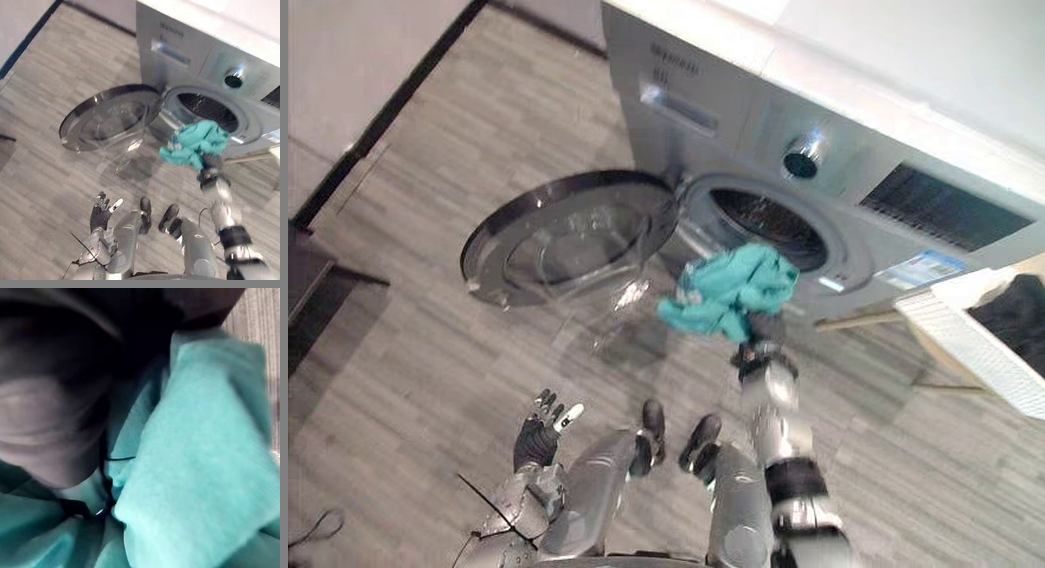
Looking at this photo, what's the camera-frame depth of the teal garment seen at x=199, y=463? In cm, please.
5.6 centimetres
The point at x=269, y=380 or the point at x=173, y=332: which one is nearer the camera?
The point at x=173, y=332
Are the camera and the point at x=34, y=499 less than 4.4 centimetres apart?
No
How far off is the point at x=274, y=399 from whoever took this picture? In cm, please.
51.2 centimetres
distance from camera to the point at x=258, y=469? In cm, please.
5.0 centimetres
